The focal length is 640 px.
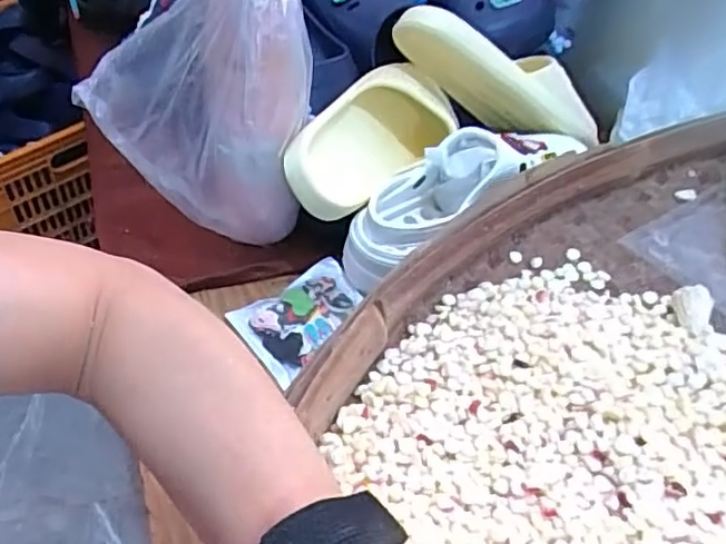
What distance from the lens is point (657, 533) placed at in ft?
1.354

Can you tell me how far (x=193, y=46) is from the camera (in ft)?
1.610

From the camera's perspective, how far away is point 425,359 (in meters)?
0.484

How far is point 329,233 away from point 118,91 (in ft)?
0.767

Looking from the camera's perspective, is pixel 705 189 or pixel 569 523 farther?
pixel 705 189

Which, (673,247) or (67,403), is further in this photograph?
(67,403)

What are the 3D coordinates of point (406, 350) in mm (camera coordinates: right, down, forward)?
(25, 58, 490)

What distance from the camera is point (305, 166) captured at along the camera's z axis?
1.784 feet

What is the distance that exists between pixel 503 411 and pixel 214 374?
0.274 metres

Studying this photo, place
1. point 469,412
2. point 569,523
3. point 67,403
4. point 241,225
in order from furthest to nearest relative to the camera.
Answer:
point 67,403 > point 241,225 > point 469,412 > point 569,523

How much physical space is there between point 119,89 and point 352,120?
0.690 feet

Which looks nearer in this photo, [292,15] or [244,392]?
[244,392]

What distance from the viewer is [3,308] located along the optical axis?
202 mm

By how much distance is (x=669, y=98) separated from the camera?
690 mm

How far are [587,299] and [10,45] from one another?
1.361 m

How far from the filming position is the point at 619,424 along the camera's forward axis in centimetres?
45.7

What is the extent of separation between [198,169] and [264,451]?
1.212 feet

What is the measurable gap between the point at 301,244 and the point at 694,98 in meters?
0.374

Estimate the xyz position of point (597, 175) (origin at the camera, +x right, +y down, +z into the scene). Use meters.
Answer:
(0.181, -0.079, 0.595)

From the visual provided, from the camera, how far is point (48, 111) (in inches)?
47.99

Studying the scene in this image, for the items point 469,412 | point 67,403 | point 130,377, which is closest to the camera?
point 130,377

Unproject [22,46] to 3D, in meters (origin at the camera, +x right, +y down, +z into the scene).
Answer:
(-0.774, -0.519, 1.326)

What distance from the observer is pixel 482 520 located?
0.410 metres
